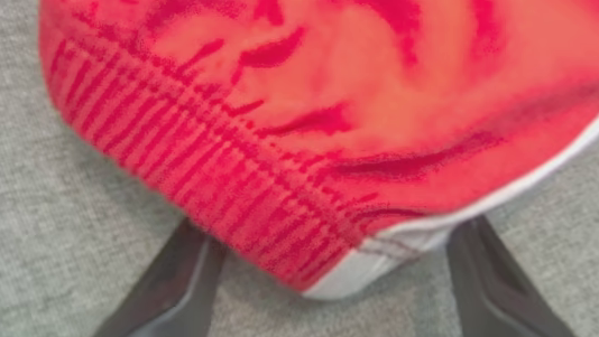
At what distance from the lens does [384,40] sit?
85mm

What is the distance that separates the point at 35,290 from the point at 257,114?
4.6cm

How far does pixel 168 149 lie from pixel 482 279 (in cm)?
5.2

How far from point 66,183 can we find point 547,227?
0.099 metres

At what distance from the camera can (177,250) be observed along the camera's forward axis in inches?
3.47

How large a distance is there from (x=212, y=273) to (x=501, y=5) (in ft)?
0.203

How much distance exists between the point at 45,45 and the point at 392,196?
5.7 cm

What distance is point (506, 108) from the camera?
0.079 metres

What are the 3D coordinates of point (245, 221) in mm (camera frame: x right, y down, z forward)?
(-8, 8, 82)

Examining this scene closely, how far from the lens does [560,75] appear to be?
80mm

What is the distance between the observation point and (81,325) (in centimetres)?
8.7

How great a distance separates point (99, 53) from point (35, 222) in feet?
0.102

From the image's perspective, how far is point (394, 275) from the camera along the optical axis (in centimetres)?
10.5

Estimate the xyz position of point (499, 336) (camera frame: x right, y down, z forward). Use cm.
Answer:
(2.9, 2.4, 7.8)

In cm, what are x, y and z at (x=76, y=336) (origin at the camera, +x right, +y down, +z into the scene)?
(-3.5, 2.7, 8.7)

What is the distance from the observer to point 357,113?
0.080 m

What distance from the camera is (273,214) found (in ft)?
0.264

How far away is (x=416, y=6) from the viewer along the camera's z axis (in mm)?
84
